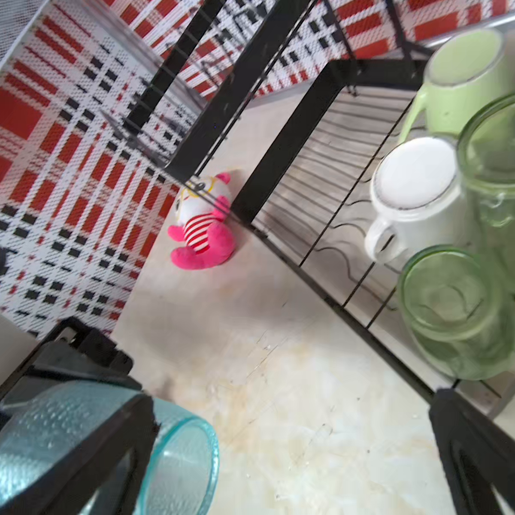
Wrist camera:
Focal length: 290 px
In image coordinates, must the pale green mug located at [472, 74] move up or down to reach the white mug located at [418, 199]?
Down.
Hey, is the dish rack located at [301, 202] more than 20 cm away from the gripper's fingertips if you measure in a straight line? Reply YES or NO.
YES.
Quick check: is the pale green mug located at [472, 74] to the left of the end effector? Reply YES or NO.
NO.
To avoid a collision with the white mug located at [418, 199], should the gripper sidestep left or right?
Left.
Answer farther or closer: relative to the camera, which way must the dish rack located at [301, 202] move to reach the white mug located at [418, 199]?
Closer.
Is the pale green mug located at [472, 74] supposed to come closer to the camera or go farther from the camera to get to the dish rack located at [301, 202]?
Farther.
